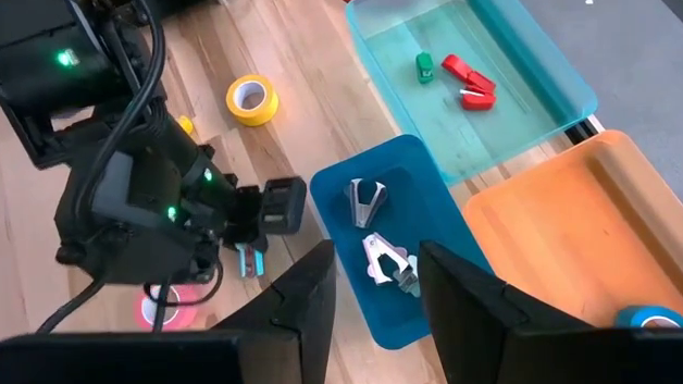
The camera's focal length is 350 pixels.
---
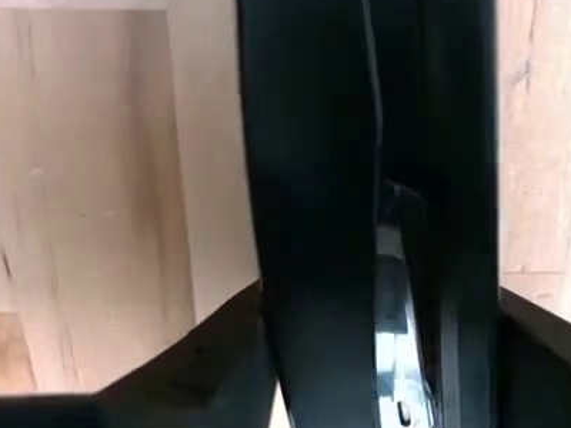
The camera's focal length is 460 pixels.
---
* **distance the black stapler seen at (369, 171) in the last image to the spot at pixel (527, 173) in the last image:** 4.4 centimetres.
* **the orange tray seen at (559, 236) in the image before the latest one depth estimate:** 38.8 centimetres.
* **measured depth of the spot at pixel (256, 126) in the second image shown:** 6.5 centimetres.
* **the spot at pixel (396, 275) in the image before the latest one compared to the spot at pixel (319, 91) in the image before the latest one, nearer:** The spot at pixel (396, 275) in the image before the latest one.
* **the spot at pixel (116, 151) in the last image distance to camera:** 9.7 centimetres.
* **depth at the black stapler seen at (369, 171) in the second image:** 6.4 centimetres.
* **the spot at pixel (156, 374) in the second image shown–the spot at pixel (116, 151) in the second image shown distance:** 5.0 centimetres.
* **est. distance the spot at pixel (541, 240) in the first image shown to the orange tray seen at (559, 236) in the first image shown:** 2.1 centimetres.
